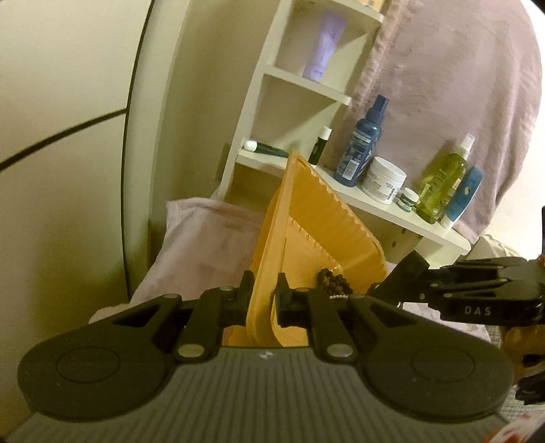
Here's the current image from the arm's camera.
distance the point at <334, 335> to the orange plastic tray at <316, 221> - 28.2 cm.
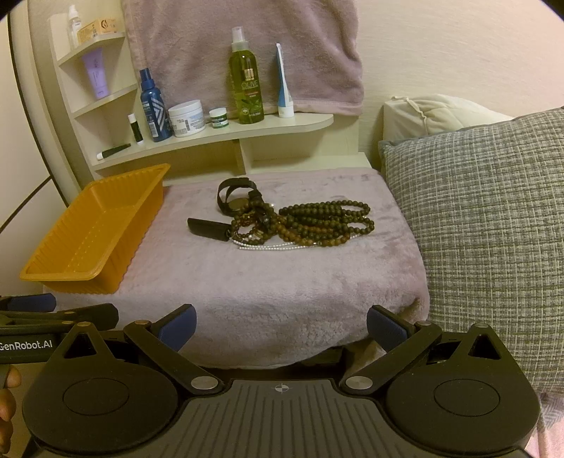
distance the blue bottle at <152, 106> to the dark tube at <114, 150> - 15.0 cm.
